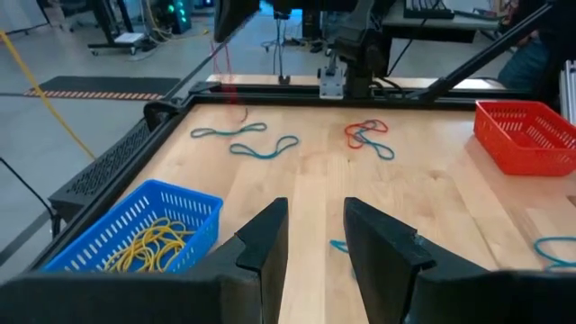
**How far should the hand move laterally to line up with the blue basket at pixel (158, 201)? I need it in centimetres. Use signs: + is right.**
-17.7

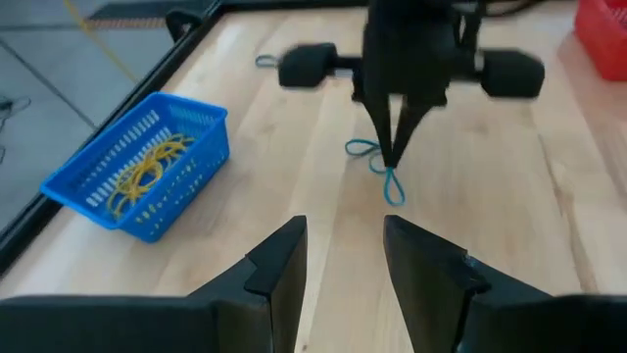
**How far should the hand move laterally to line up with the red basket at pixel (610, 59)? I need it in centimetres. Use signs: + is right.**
+30.4

